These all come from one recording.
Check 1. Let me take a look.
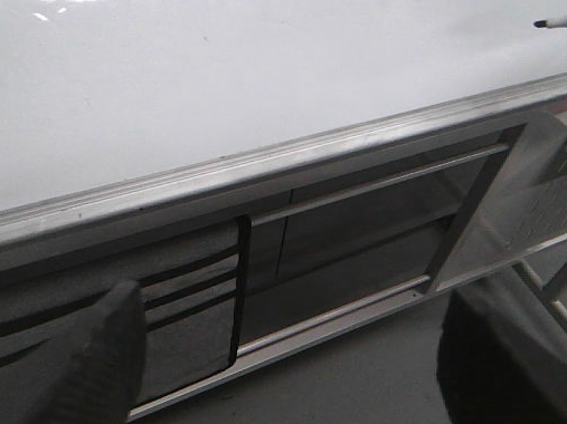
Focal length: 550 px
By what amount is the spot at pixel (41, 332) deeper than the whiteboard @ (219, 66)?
The spot at pixel (41, 332) is more remote from the camera than the whiteboard @ (219, 66) by 10.7 cm.
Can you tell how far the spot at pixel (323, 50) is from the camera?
From where the picture was taken, the spot at pixel (323, 50) is about 35.4 cm away.
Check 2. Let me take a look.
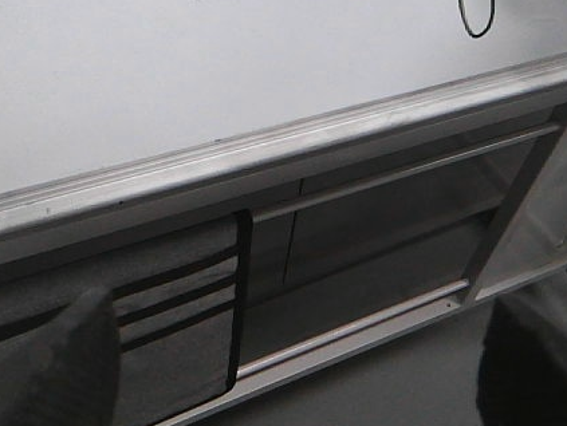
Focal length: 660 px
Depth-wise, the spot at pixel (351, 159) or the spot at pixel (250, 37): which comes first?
Weighing the spot at pixel (351, 159) against the spot at pixel (250, 37) for camera distance, the nearer is the spot at pixel (250, 37).
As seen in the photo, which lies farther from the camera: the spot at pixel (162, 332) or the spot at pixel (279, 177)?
Between the spot at pixel (279, 177) and the spot at pixel (162, 332), the one that lies farther from the camera is the spot at pixel (162, 332).
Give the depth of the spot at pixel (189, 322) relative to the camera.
The camera is separated from the spot at pixel (189, 322) by 52.6 cm.
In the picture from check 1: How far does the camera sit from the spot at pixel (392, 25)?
The spot at pixel (392, 25) lies at roughly 36.9 cm from the camera.
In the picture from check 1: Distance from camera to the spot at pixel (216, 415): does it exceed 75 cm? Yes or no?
Yes.
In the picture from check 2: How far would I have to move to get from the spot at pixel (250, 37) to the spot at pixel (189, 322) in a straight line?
The distance separating the spot at pixel (250, 37) and the spot at pixel (189, 322) is roughly 26.3 cm.
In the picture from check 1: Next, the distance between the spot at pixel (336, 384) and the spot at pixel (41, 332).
Between the spot at pixel (336, 384) and the spot at pixel (41, 332), the distance is 78.2 cm.
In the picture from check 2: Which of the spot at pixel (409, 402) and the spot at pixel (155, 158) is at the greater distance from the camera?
In terms of distance to the camera, between the spot at pixel (409, 402) and the spot at pixel (155, 158) the larger belongs to the spot at pixel (409, 402).
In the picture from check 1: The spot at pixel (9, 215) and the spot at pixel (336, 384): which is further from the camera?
Of the spot at pixel (9, 215) and the spot at pixel (336, 384), the one farther from the camera is the spot at pixel (336, 384).
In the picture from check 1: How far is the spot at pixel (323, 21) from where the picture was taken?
The estimated depth of the spot at pixel (323, 21) from the camera is 34.7 cm.
